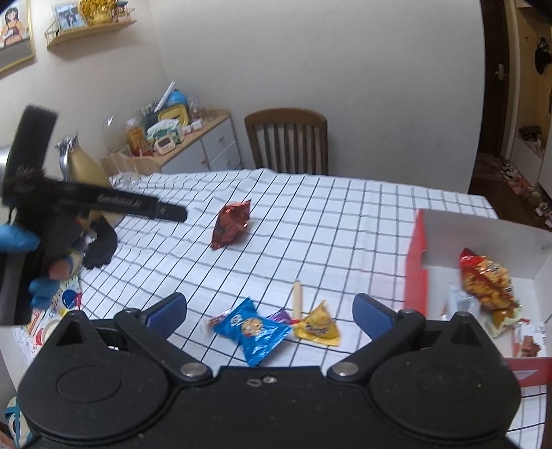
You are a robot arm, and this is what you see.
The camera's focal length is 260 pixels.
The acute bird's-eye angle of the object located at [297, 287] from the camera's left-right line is 85°.
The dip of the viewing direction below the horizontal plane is 38°.
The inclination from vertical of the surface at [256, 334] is 78°.
